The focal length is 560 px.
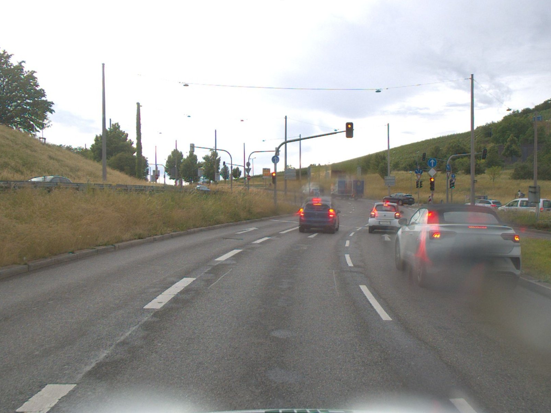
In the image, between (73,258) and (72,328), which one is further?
(73,258)

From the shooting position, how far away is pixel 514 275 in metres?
9.55

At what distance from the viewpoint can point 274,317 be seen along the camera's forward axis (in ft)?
24.1

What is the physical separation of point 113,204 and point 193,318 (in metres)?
13.7

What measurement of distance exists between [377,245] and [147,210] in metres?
8.49

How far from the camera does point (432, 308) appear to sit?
8.39 meters

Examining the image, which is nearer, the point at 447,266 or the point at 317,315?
the point at 317,315

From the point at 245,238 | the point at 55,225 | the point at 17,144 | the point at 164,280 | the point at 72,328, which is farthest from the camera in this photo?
the point at 17,144

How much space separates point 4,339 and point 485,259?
7381 millimetres

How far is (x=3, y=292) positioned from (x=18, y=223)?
4.06m

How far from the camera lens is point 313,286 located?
399 inches

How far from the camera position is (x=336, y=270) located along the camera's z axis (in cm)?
1232

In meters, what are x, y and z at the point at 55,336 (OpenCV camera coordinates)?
(-2.45, 1.38, 6.22)

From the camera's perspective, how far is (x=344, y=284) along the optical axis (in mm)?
10348

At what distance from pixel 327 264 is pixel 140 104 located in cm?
6445

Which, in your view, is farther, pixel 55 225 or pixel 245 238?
pixel 245 238

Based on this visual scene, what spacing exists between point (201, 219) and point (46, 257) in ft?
46.5

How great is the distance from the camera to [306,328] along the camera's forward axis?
6781mm

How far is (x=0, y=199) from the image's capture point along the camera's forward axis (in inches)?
620

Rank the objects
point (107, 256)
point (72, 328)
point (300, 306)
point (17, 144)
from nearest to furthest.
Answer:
point (72, 328) → point (300, 306) → point (107, 256) → point (17, 144)

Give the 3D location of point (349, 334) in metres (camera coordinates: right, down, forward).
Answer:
(0.86, 1.42, 6.43)

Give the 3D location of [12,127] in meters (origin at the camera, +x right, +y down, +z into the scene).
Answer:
(-30.85, -8.89, 65.40)

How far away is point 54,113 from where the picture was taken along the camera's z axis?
66.1 metres
